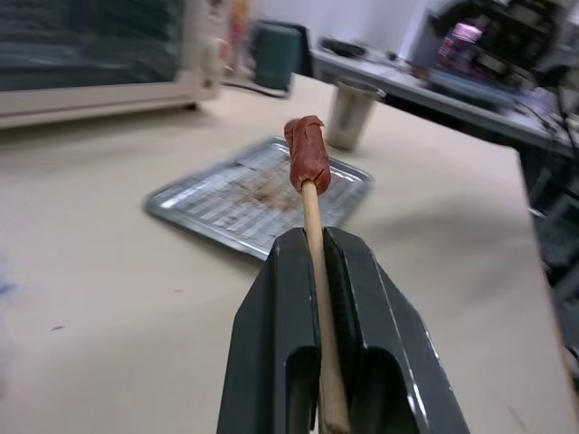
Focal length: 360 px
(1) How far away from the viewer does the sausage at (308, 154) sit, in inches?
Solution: The depth is 5.6in.
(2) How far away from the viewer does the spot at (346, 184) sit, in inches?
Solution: The depth is 15.6in.
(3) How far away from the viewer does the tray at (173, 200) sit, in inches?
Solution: The depth is 11.4in.
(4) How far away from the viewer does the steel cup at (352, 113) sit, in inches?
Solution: The depth is 18.8in.
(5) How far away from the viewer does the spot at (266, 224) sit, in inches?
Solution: The depth is 11.7in.
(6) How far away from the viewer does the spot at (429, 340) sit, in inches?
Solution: The depth is 2.5in.
